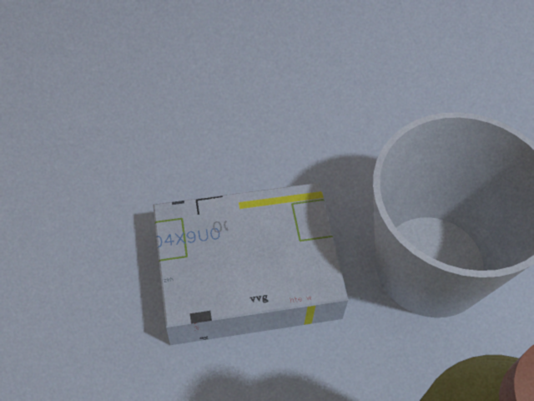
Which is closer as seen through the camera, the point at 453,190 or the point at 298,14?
the point at 453,190

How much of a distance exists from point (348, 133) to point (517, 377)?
10.56 inches

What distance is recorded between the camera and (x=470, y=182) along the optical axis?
380mm

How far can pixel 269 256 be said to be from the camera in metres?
0.368

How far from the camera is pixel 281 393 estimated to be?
0.360 meters

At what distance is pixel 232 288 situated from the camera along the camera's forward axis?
0.359 m

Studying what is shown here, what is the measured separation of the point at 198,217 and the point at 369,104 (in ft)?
0.450

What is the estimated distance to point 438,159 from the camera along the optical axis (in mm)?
372

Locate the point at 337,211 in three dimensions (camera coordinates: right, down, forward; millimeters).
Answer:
(39, 6, 412)

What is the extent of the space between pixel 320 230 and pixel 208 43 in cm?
16.1

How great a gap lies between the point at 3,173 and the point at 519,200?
27.6 centimetres

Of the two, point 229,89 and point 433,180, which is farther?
point 229,89

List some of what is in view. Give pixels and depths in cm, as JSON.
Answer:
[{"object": "cup", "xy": [452, 211], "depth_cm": 39.9}]

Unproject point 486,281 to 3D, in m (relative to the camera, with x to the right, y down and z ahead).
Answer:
(0.093, 0.034, 0.317)

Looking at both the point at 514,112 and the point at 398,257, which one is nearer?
the point at 398,257

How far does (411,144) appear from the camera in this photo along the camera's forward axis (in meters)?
0.355

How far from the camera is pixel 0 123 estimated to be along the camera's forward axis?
17.16 inches

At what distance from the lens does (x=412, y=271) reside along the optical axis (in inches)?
13.07
